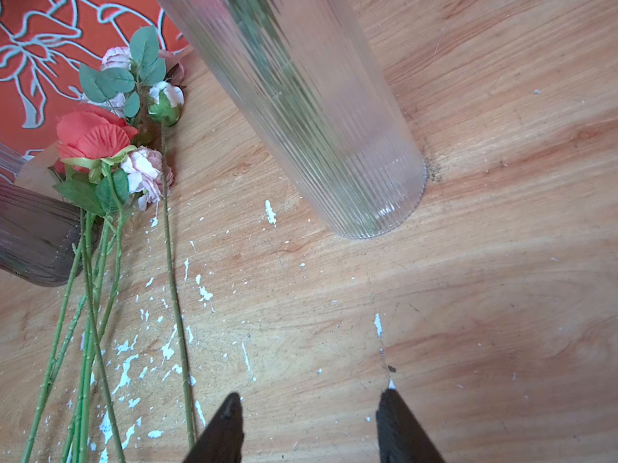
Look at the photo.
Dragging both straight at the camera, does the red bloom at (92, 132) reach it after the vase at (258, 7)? yes
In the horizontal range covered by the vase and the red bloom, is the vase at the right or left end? right
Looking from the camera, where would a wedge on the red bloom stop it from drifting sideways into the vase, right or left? right
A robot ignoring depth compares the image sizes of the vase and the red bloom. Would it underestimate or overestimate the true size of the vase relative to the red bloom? overestimate
